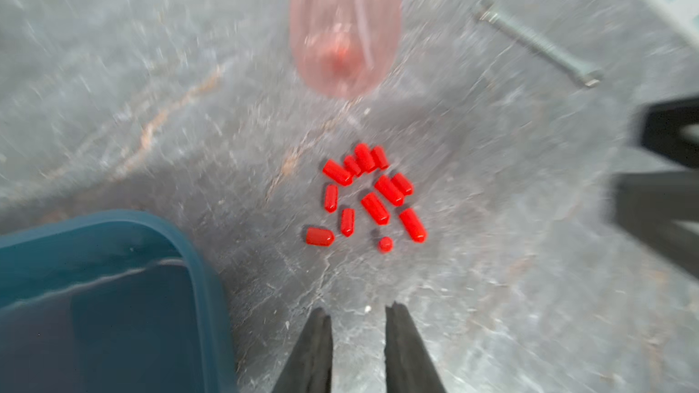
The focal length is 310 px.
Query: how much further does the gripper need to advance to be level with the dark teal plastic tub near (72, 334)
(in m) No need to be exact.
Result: About 0.05 m, forward only.
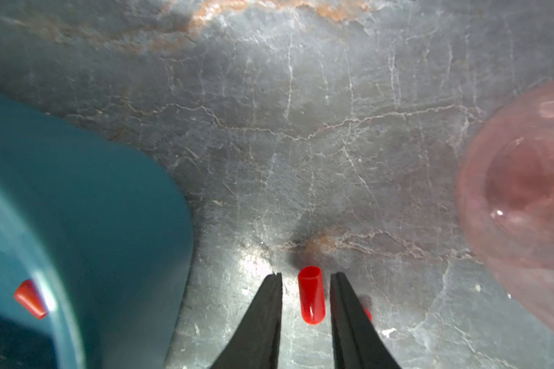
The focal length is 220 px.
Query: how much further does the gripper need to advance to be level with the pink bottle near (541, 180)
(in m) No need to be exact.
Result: About 0.02 m, forward only.
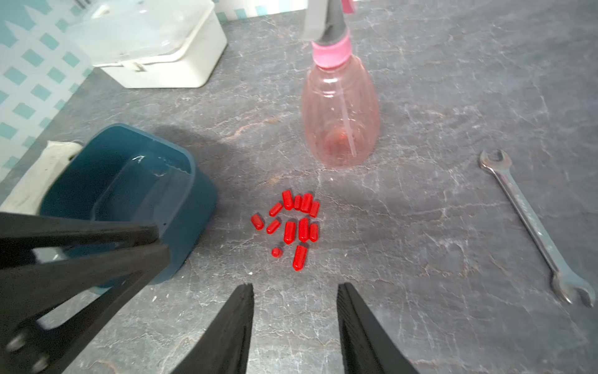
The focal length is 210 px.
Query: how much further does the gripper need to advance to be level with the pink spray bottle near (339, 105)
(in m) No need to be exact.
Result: About 0.14 m, forward only.
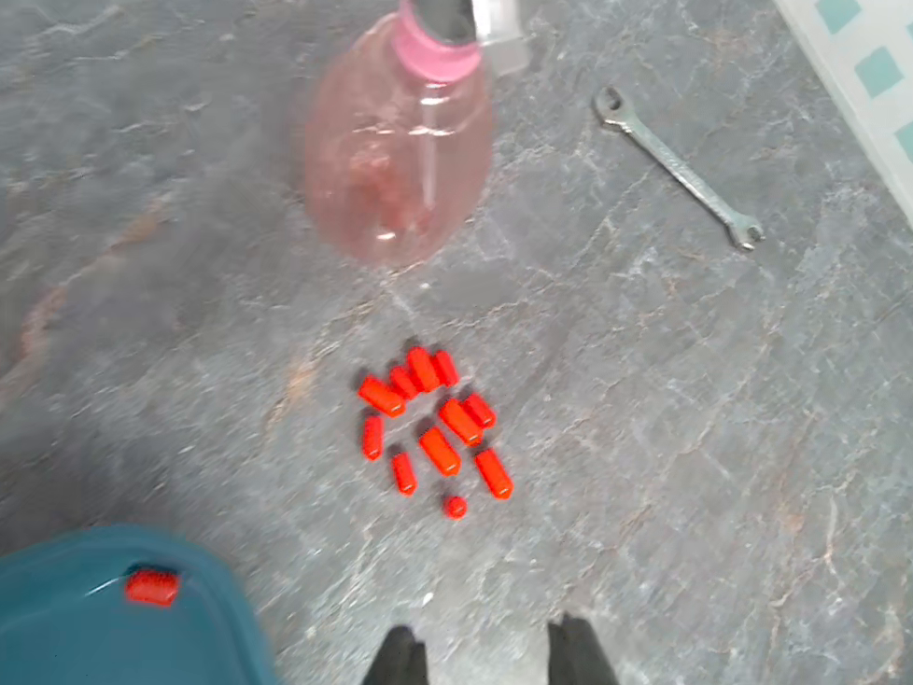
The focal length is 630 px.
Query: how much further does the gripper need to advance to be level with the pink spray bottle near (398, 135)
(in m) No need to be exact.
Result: About 0.18 m, forward only.
